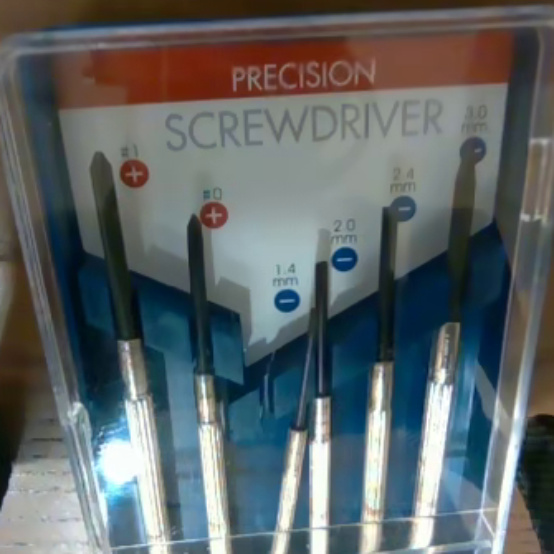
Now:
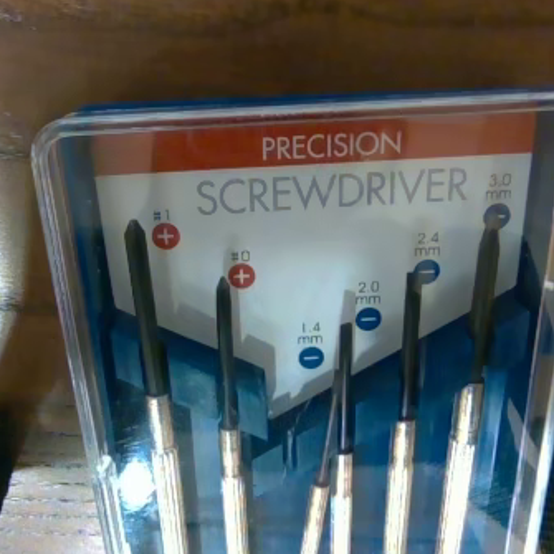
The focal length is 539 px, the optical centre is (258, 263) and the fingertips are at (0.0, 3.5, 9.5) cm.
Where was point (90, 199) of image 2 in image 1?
[52, 131]
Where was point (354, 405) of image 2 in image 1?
[331, 347]
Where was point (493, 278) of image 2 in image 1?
[469, 215]
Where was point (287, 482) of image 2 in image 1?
[265, 430]
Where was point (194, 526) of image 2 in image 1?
[171, 479]
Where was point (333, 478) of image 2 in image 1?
[311, 422]
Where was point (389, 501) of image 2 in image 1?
[368, 445]
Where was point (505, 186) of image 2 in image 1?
[481, 118]
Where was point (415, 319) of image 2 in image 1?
[391, 257]
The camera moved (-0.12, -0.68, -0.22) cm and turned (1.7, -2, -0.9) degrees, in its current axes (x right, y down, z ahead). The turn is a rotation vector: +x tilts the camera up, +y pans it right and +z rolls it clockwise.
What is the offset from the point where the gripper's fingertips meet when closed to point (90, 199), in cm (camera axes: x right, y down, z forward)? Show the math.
Same point in image 1: (52, 131)
Lens distortion: small
With the camera's turn undone = (52, 131) rotated by (-1.7, 2, 0.9) degrees = (77, 146)
Shift in y = 146 - 199 = -53 px
Pixels from centre = 146 - 263 = -117 px
Depth = (focal length · move down - pixels from centre · move ahead) / shift = (539 · (-0.68) - (-117) · (-0.22)) / (-53) = (-366.52 - 25.74) / (-53) = -392.26 / (-53) = 7.4 cm
Right of the camera = (x - centre x) · depth / focal length = (90 - 258) · 7.4 / 539 = -2.3 cm
Down from the camera = (y - centre y) · depth / focal length = (199 - 263) · 7.4 / 539 = -0.9 cm
From the fingertips = (right, down, depth) - fingertips = (-2.3, -0.9, 7.4) - (0.0, 3.5, 9.5) = (-2.3, -4.4, -2.1) cm
Would closing now pinch that exact spot? no
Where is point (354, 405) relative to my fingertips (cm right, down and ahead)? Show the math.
Same point in image 1: (331, 347)
Lens distortion: small
With the camera's turn undone = (331, 347) rotated by (-1.7, 2, 0.9) degrees = (349, 365)
Shift in y = 365 - 405 = -40 px
Pixels from centre = 365 - 263 = 102 px
Depth = (focal length · move down - pixels from centre · move ahead) / shift = (539 · (-0.68) - 102 · (-0.22)) / (-40) = (-366.52 - (-22.44)) / (-40) = -344.08 / (-40) = 8.6 cm
Right of the camera = (x - centre x) · depth / focal length = (354 - 258) · 8.6 / 539 = 1.5 cm
Down from the camera = (y - centre y) · depth / focal length = (405 - 263) · 8.6 / 539 = 2.3 cm
From the fingertips = (right, down, depth) - fingertips = (1.5, 2.3, 8.6) - (0.0, 3.5, 9.5) = (1.5, -1.2, -0.9) cm
Would closing now pinch that exact spot? maybe
